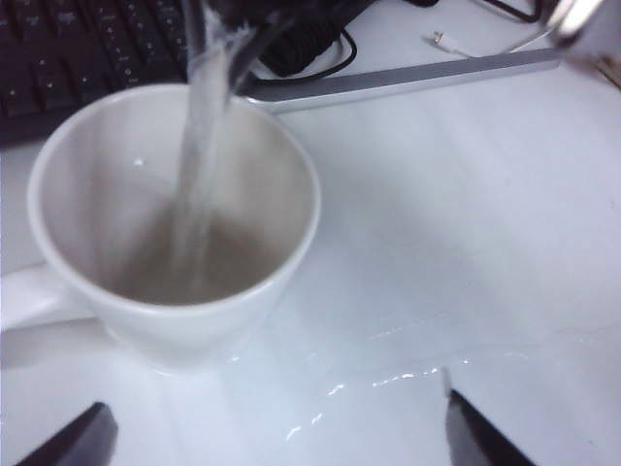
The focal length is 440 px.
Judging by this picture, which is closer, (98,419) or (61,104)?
(98,419)

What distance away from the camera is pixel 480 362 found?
0.265 m

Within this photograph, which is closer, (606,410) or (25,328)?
(25,328)

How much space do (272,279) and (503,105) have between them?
329mm

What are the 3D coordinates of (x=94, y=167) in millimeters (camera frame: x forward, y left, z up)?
(150, 76, 23)

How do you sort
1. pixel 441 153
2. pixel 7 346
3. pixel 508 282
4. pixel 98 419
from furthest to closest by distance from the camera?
pixel 441 153, pixel 508 282, pixel 7 346, pixel 98 419

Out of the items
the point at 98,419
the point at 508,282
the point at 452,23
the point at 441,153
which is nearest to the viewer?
the point at 98,419

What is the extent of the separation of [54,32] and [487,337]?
12.93 inches

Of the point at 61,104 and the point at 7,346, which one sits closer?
the point at 7,346

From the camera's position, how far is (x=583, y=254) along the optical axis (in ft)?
1.056

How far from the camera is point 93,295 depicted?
11.4cm

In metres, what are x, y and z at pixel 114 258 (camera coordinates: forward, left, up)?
(0.195, 0.090, -0.011)

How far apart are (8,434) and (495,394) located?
25.0cm

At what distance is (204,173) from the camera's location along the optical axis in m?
0.185

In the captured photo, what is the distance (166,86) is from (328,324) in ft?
0.514

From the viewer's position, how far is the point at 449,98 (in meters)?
0.369

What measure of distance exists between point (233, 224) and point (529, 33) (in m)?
0.387

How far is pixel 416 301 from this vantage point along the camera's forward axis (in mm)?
274

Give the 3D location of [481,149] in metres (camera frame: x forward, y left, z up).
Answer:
(0.349, -0.129, 0.066)

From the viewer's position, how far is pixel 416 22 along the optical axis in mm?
402

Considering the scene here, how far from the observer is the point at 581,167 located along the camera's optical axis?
36.5 cm

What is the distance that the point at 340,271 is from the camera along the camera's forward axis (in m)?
0.272

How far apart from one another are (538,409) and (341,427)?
12.1 cm
